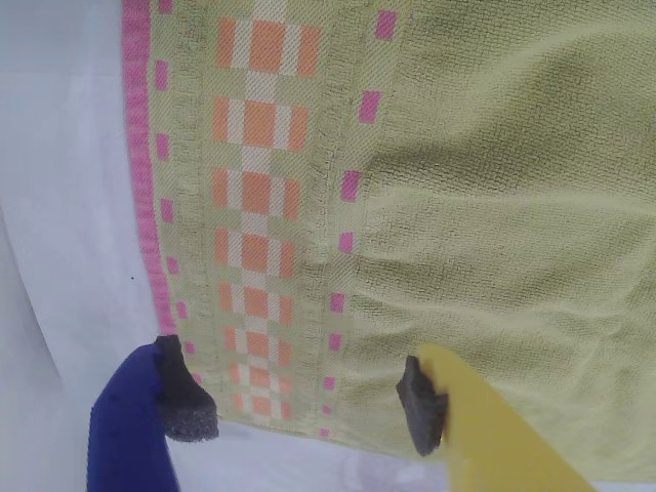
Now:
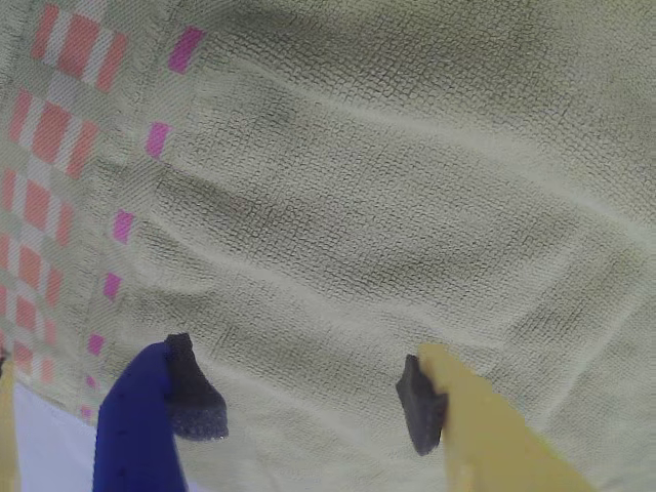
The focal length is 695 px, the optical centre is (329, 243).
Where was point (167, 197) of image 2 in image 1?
[367, 278]
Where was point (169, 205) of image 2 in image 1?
[370, 283]
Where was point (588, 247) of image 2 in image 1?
out of view
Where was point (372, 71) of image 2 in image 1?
[487, 175]
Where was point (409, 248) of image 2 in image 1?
[543, 267]
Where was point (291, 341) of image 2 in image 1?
[477, 345]
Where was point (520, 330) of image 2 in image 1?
[632, 299]
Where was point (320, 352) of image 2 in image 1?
[499, 347]
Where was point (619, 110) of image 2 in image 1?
out of view
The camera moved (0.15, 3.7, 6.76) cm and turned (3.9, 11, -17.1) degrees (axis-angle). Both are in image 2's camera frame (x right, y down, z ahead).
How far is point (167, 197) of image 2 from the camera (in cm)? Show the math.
Same point in image 1: (367, 278)
Lens distortion: small
Corrected for the turn = (367, 278) rotated by (-3.9, -11, 17.1) degrees = (215, 315)
Shift in y = 315 − 197 = 118 px
Pixels from centre = 315 − 243 = 72 px
Depth = (focal length × move down − pixels from centre × move ahead) / shift = (695 × 3.7 − 72 × 6.76) / 118 = (2571.5 − 486.72) / 118 = 2084.78 / 118 = 17.7 cm
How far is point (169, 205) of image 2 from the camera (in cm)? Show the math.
Same point in image 1: (370, 283)
Lens distortion: small
Corrected for the turn = (370, 283) rotated by (-3.9, -11, 17.1) degrees = (217, 321)
Shift in y = 321 − 205 = 116 px
Pixels from centre = 321 − 243 = 78 px
Depth = (focal length × move down − pixels from centre × move ahead) / shift = (695 × 3.7 − 78 × 6.76) / 116 = (2571.5 − 527.28) / 116 = 2044.22 / 116 = 17.6 cm
